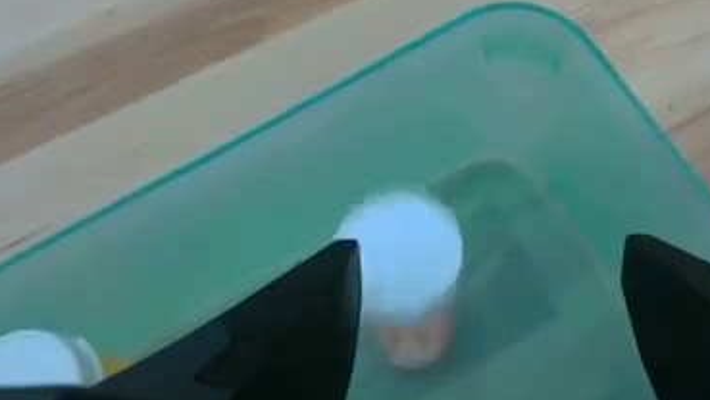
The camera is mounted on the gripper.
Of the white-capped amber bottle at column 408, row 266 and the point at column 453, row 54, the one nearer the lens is the white-capped amber bottle at column 408, row 266.
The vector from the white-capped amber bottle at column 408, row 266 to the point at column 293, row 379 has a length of 57 millimeters.
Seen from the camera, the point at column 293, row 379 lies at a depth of 75 millimeters.
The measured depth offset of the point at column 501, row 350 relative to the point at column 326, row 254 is 79 millimeters.
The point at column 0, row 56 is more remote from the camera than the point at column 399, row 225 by 116 millimeters.
